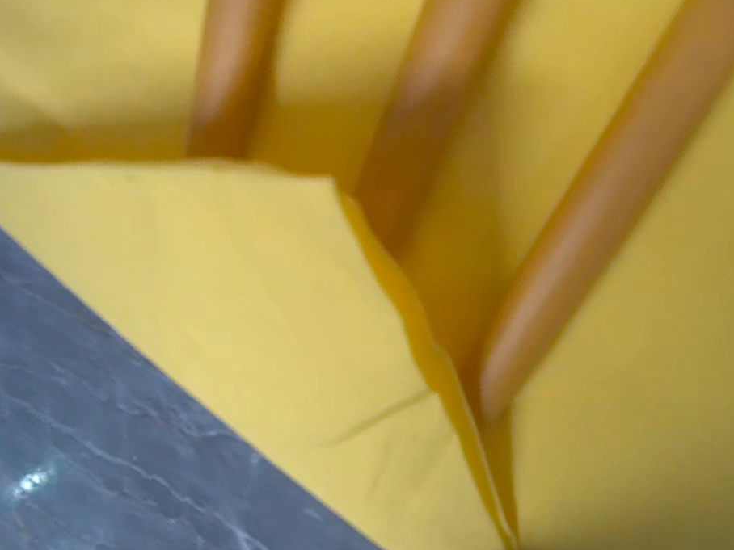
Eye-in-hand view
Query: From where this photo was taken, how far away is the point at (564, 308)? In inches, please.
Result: Depth: 2.5 inches.
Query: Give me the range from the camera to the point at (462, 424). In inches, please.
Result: Somewhere near 3.0 inches.
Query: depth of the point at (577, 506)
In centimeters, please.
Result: Close to 7.5 centimeters.
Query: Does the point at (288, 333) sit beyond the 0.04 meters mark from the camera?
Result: Yes.
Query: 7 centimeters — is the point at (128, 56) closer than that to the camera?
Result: No.
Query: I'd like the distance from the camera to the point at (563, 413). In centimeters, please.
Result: Around 7.1 centimeters.
